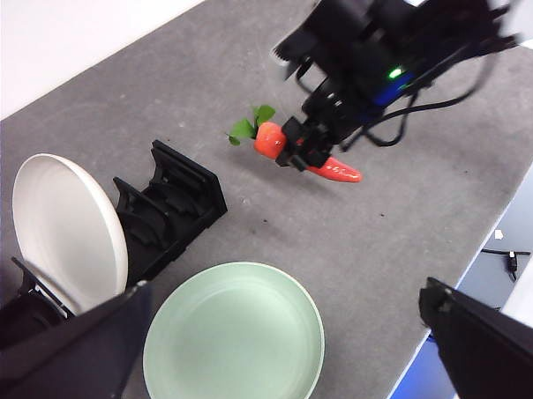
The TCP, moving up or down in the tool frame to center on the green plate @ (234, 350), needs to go 23.8 centimetres down.
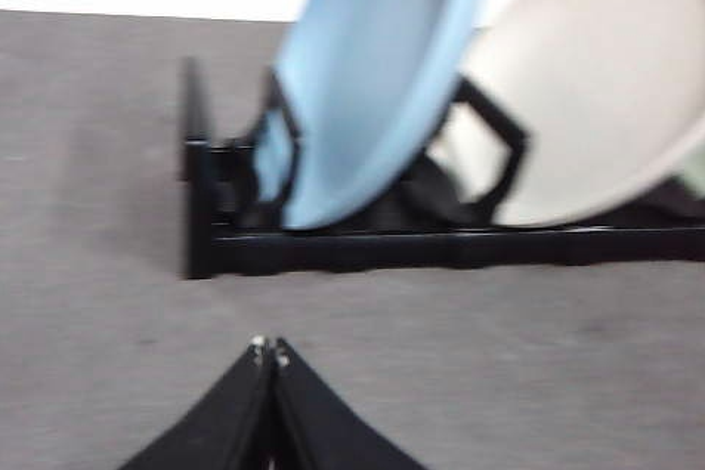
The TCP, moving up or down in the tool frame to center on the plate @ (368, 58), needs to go 2.8 centimetres up.
